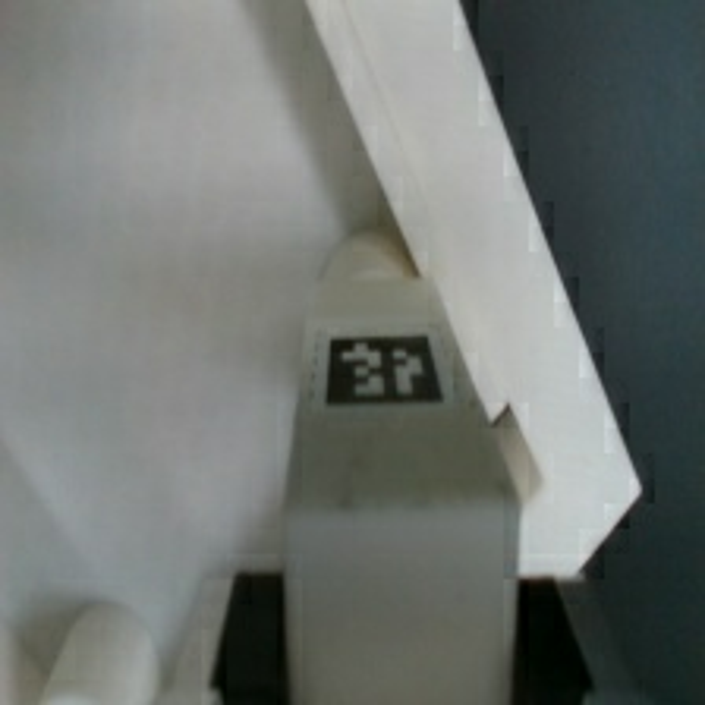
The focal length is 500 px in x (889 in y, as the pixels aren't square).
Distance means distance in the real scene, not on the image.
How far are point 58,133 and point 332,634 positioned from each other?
4.94 inches

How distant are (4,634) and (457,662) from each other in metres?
0.173

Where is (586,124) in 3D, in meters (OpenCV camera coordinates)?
(0.067, -0.037, 0.146)

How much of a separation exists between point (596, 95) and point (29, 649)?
0.213 metres

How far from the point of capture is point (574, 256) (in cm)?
15.4

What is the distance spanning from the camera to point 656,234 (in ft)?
0.502

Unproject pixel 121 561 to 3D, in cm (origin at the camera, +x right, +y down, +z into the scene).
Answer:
(-8.0, 4.1, 17.0)

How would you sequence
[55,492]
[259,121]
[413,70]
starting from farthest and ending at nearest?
[55,492]
[259,121]
[413,70]

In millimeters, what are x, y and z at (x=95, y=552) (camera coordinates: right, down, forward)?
(-88, 39, 169)

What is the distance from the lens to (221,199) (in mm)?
147

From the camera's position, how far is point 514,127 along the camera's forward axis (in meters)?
0.146

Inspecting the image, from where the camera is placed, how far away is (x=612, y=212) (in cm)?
15.1

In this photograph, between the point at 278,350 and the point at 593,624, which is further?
the point at 278,350

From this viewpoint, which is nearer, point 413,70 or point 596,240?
point 413,70

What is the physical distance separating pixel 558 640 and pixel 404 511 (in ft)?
0.106

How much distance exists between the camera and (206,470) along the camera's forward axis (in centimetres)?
16.4

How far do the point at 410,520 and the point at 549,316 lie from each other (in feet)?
0.258

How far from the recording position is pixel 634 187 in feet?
0.493

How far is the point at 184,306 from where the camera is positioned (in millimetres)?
153

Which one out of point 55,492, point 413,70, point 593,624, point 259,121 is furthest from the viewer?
point 55,492

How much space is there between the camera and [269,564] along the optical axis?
0.171 metres

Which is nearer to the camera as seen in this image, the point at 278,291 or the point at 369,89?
the point at 369,89

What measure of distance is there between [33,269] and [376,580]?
135 mm
